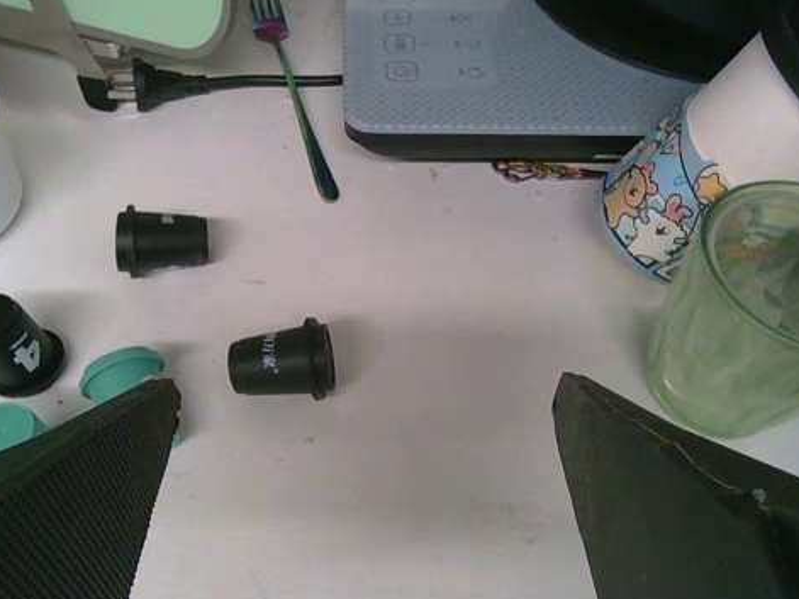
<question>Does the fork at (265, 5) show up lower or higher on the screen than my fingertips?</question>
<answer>The fork at (265, 5) is higher in the picture.</answer>
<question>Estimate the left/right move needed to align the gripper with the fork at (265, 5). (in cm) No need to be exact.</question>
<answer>Relative to the jaws, the side-to-side position of the fork at (265, 5) is 7 centimeters left.</answer>
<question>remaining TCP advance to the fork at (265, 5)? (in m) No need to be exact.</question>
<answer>To be level with the fork at (265, 5), the gripper must still advance 0.39 meters.</answer>
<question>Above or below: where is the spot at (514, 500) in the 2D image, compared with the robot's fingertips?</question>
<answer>In the 2D image, the spot at (514, 500) is below the robot's fingertips.</answer>
